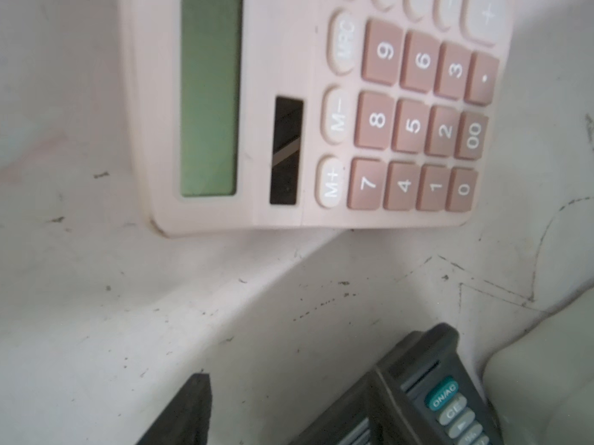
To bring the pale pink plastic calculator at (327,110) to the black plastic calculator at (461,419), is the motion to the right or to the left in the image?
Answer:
right
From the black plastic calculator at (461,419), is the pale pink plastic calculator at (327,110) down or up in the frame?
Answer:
up
